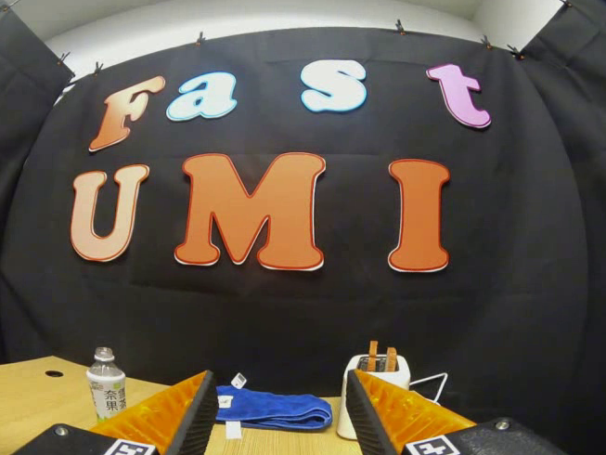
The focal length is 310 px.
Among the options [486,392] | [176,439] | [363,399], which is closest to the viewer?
[176,439]

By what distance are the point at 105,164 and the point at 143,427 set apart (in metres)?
0.946

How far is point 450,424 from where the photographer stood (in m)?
0.075

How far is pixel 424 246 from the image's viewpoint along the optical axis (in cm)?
63.3

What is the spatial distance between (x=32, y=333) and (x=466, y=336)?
1323 mm

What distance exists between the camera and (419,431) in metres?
0.076

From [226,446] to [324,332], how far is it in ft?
1.159

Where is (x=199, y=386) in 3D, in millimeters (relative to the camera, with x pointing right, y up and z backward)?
(-49, -87, -117)

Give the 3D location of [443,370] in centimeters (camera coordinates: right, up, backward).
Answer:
(35.1, -38.3, -58.4)

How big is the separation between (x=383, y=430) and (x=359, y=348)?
0.591m

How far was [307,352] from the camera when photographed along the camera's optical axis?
24.56 inches

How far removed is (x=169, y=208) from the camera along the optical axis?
69.9 cm

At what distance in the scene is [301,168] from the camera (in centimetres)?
70.2

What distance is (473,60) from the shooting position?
2.572 feet

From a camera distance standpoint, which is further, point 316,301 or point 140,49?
point 140,49

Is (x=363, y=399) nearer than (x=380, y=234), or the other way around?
(x=363, y=399)

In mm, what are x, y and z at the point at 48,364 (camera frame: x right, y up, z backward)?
(-750, -456, -538)

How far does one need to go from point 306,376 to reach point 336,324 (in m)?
0.163

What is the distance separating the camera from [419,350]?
0.604m

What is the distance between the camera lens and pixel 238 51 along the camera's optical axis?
860 millimetres

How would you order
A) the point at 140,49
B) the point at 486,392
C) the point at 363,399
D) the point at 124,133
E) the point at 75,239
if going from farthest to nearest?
1. the point at 140,49
2. the point at 124,133
3. the point at 75,239
4. the point at 486,392
5. the point at 363,399

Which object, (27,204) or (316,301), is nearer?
(316,301)

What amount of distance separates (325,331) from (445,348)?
0.991 ft
